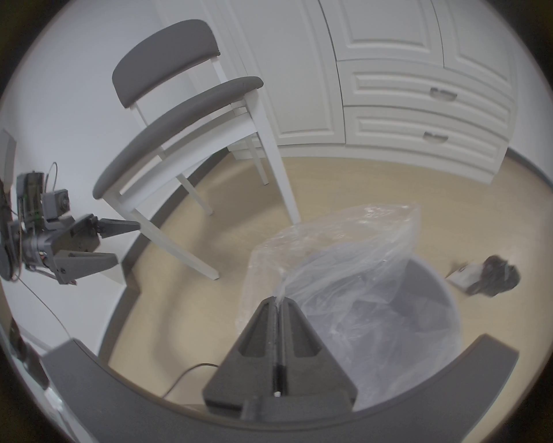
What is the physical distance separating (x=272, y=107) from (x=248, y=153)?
39.7 cm

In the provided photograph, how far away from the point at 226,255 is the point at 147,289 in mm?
502

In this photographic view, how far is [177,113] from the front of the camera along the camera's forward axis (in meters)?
0.157

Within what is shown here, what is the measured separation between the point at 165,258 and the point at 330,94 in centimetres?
107.1

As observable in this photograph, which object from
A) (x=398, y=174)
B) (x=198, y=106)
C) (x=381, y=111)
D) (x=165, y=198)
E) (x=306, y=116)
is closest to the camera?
(x=198, y=106)

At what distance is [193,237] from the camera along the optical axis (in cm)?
67.2

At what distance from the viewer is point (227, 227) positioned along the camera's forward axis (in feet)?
2.062

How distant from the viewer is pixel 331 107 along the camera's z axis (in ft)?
1.673

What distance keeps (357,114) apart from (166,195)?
3.908 ft

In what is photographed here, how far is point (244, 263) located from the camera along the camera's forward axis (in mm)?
490

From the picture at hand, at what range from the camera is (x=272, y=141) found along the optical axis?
0.257 m

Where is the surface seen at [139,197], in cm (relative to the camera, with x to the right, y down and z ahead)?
(-26.1, -4.6, 21.9)

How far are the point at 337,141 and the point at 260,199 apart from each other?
1.518 ft

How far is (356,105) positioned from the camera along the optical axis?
451 millimetres

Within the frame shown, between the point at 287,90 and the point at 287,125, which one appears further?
the point at 287,125

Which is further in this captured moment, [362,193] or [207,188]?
[207,188]

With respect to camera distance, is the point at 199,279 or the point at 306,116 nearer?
the point at 199,279

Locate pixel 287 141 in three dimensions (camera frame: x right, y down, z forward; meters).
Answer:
(0.061, -0.437, 0.753)

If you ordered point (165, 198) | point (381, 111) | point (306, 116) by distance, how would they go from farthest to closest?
point (165, 198) > point (306, 116) > point (381, 111)

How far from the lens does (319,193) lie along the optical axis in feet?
1.921

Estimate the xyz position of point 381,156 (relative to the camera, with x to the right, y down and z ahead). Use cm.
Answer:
(49.6, -30.5, 57.8)

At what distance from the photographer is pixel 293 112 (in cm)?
60.0

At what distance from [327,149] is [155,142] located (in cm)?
73.8
